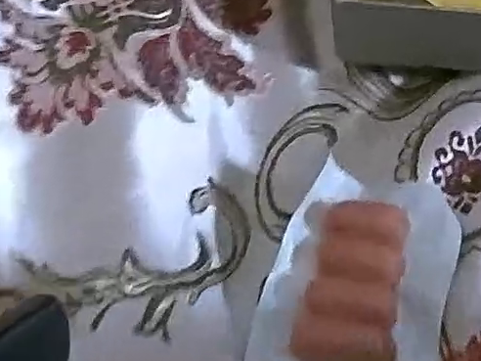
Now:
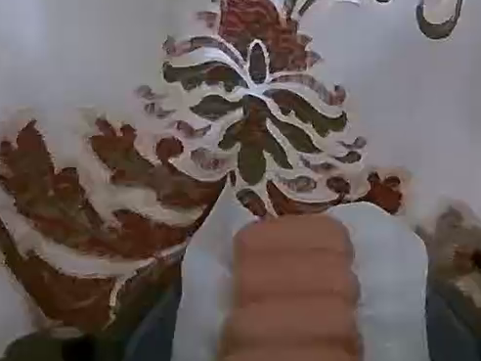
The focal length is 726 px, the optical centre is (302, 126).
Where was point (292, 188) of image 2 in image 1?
out of view
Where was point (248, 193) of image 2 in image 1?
out of view
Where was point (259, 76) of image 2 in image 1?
out of view
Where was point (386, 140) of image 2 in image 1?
out of view
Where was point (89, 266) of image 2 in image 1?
out of view
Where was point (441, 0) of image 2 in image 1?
out of view
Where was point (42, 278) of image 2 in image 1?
out of view
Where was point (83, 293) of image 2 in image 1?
out of view
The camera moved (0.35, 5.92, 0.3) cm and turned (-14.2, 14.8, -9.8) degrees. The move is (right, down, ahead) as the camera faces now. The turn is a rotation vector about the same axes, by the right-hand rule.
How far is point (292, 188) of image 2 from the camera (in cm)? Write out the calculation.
In image 1: out of view, so can't triangulate
Depth ≈ 22.9 cm
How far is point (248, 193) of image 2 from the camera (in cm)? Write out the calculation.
In image 1: out of view, so can't triangulate
Depth ≈ 22.2 cm
